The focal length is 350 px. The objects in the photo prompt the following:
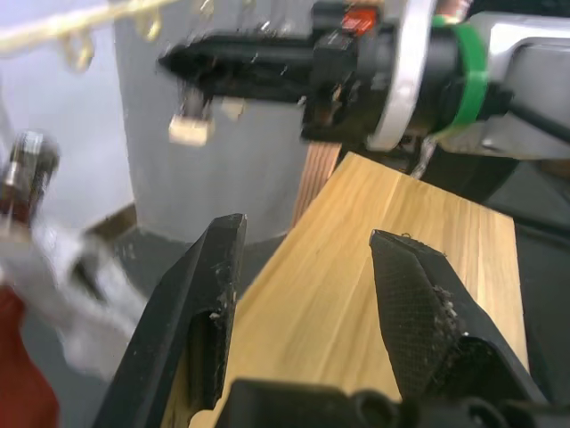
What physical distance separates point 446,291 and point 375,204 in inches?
19.41

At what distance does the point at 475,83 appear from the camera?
0.145 meters

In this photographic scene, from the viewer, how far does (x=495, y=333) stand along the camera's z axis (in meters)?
0.062

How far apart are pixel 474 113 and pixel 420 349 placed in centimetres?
12.1

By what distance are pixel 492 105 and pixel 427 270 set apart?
0.116 m

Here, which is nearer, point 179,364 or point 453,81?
point 179,364

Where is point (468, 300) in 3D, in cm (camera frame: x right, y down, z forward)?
(3.6, 1.7, 6.7)

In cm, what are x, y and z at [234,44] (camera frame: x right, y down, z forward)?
(-2.0, -6.9, 14.1)

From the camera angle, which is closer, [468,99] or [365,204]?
[468,99]

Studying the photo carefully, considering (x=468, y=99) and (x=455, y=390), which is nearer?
(x=455, y=390)

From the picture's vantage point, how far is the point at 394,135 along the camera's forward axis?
159 millimetres

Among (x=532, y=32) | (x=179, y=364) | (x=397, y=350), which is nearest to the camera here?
(x=179, y=364)

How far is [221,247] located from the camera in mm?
76

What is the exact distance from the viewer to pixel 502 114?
155 millimetres

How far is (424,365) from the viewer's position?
6.8 cm

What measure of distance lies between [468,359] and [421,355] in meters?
0.010

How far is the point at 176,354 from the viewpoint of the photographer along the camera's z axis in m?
0.055

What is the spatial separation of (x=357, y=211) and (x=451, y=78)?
392mm

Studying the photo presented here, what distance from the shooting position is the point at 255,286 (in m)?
0.413

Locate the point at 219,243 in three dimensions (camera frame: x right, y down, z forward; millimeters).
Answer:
(-14, 7, 77)

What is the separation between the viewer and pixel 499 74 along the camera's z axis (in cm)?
14.8

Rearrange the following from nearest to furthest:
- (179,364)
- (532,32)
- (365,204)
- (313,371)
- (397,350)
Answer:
(179,364) < (397,350) < (532,32) < (313,371) < (365,204)
